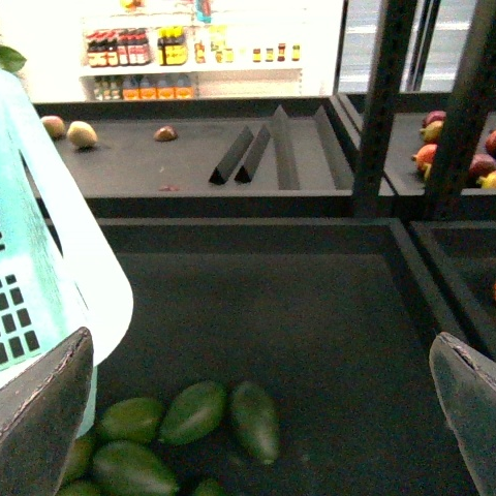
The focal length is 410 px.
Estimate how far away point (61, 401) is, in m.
0.083
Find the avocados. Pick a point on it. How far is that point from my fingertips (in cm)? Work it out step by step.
Where the fingertips would meet: pixel (260, 345), depth ≈ 10.0 cm
Avocados: pixel (196, 412), depth ≈ 47.6 cm
Forward = object depth - fingertip depth = 47.6 - 10.0 = 37.6 cm
Right of the fingertips ≈ -4.4 cm
Down from the fingertips ≈ 16.3 cm
Distance = sqrt(forward^2 + right^2 + down^2) = sqrt(37.6^2 + (-4.4)^2 + 16.3^2) = 41.2 cm
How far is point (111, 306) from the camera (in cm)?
19.1
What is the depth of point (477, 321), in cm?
56.4
